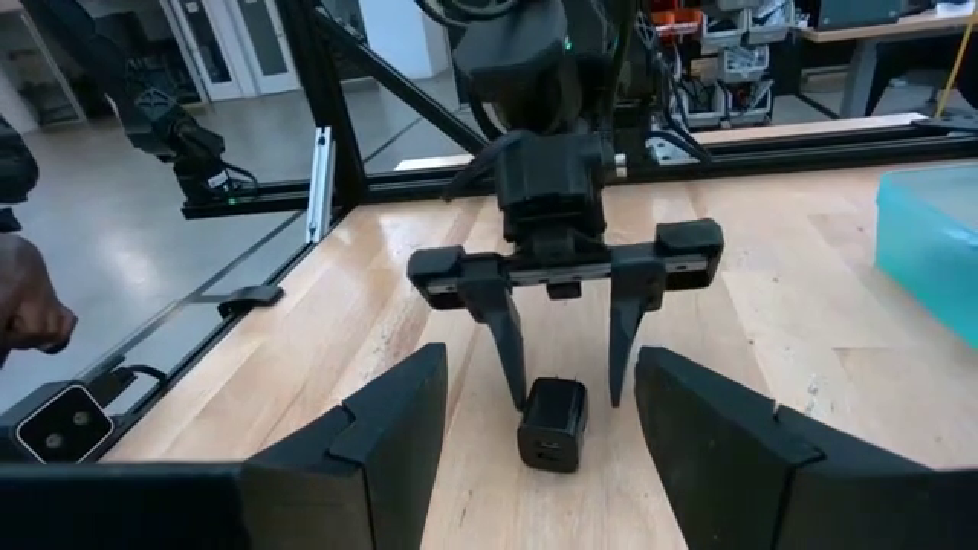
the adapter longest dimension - 4.8 cm
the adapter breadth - 3.2 cm
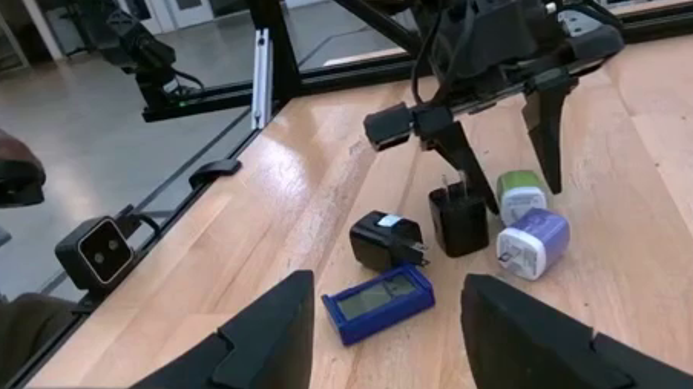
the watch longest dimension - 6.2 cm
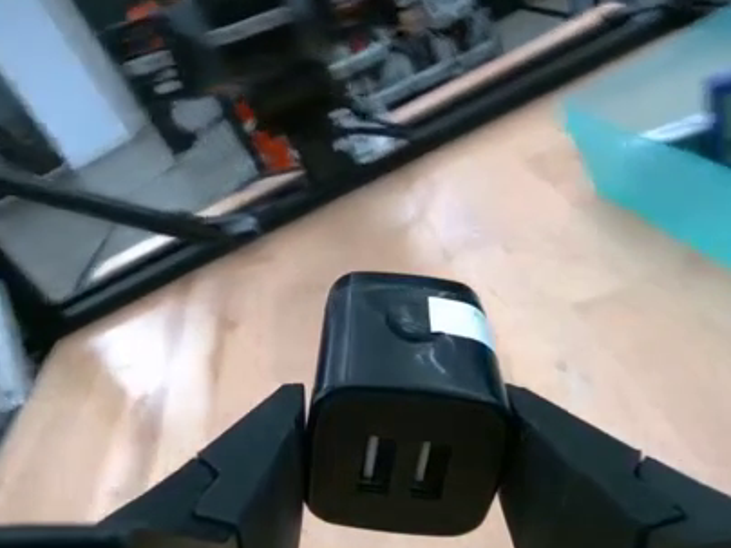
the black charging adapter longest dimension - 4.9 cm
